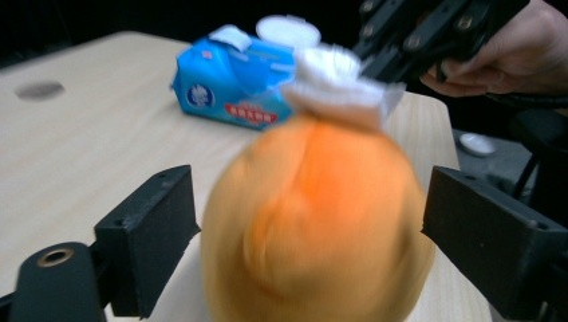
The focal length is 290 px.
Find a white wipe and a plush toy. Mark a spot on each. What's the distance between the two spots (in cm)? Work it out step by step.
White wipe: pixel (328, 90), depth ~ 12.5 cm
Plush toy: pixel (318, 251), depth ~ 9.8 cm
Difference in the image plane ~ 6.1 cm
Depth difference = 12.5 - 9.8 = 2.7 cm
Distance = sqrt(difference in the image plane**2 + depth difference**2) = sqrt(6.1**2 + 2.7**2) = 6.7 cm
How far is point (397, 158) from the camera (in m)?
0.13
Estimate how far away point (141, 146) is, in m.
0.30
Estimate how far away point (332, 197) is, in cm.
10.4
